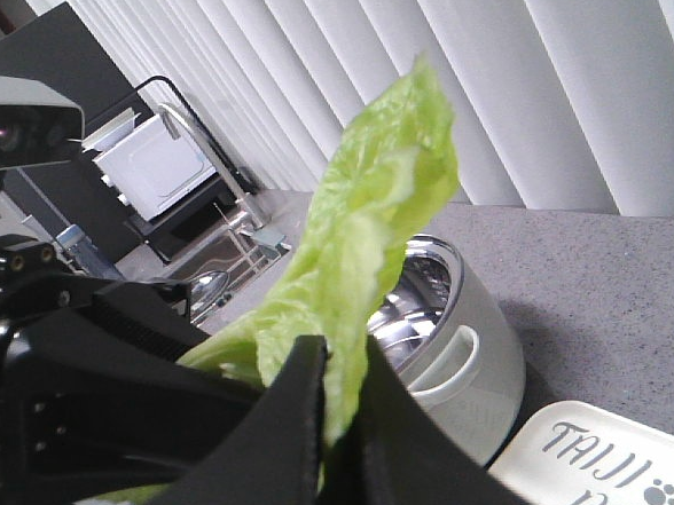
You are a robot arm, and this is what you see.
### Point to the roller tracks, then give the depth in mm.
I can't see the roller tracks here.

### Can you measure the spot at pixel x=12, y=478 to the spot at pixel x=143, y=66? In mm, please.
approximately 1967 mm

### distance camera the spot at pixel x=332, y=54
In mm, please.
approximately 907 mm

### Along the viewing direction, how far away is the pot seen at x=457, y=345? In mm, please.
approximately 419 mm

